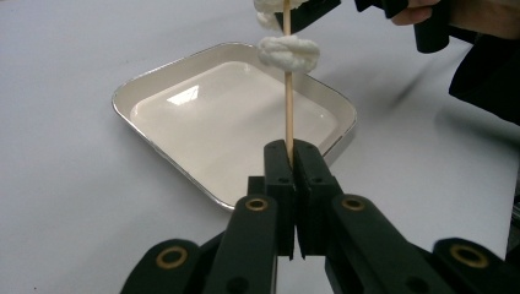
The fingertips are 6 centimetres off the work surface.
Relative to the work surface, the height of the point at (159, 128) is 0 centimetres.
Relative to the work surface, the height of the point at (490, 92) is 4 centimetres.
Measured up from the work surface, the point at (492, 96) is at 4 centimetres.
